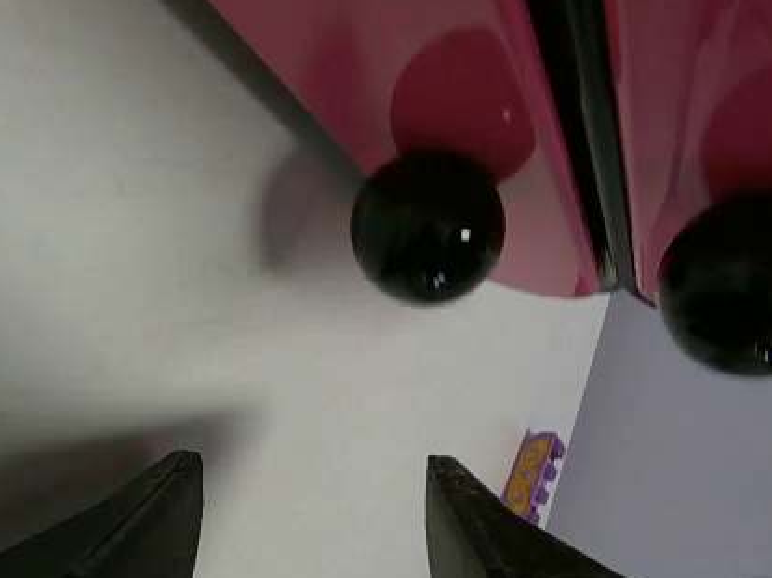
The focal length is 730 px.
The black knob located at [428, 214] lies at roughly 13.4 cm from the camera.
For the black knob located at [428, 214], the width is 2.9 cm.
